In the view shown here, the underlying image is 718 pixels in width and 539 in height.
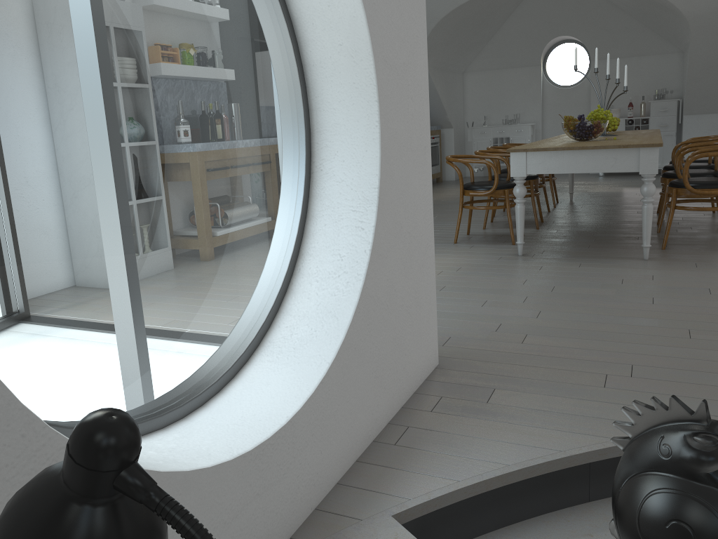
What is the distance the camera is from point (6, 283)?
116 ft

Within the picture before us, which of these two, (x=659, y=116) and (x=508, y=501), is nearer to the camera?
(x=508, y=501)

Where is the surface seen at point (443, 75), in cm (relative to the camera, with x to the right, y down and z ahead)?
(139, -288, 1021)

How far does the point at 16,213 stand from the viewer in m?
18.4

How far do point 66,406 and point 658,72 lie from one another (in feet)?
53.4

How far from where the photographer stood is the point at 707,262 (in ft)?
13.6

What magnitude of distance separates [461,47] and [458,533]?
9.27 m

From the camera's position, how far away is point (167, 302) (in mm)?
34602

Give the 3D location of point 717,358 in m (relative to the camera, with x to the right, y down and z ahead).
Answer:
(1.47, 0.44, 2.54)

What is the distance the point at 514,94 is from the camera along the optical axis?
35.9ft

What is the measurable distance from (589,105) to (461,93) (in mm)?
2198

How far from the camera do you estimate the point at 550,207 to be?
23.1 ft

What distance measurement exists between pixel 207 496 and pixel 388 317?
3.26 feet

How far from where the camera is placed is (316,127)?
6.96 ft

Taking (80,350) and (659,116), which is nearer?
(659,116)

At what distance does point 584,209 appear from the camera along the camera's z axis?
22.1 feet

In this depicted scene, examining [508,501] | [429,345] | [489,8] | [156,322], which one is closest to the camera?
[508,501]

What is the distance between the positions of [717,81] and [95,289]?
56.1ft

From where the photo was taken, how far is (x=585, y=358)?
8.61 ft

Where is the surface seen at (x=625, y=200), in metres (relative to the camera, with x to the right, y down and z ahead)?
(3.11, -0.59, 7.26)

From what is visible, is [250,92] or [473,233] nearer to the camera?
[473,233]

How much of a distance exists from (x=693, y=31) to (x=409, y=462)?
7952 mm

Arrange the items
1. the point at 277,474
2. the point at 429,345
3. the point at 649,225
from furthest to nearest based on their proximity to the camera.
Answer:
1. the point at 649,225
2. the point at 429,345
3. the point at 277,474
